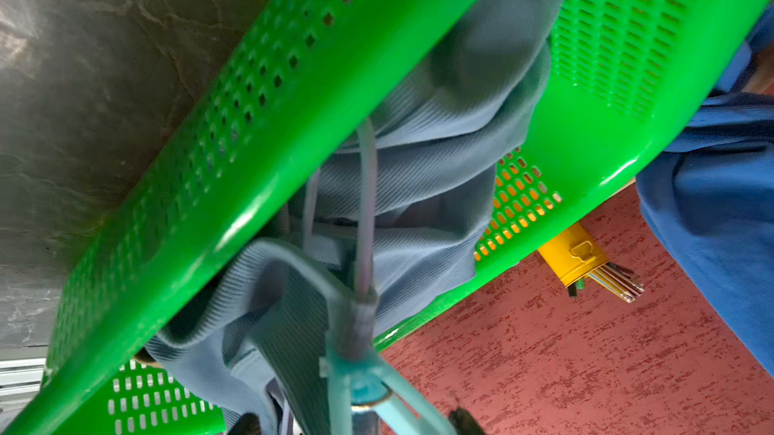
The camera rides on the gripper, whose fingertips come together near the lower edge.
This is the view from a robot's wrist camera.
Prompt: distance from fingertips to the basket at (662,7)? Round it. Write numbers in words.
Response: eighteen centimetres

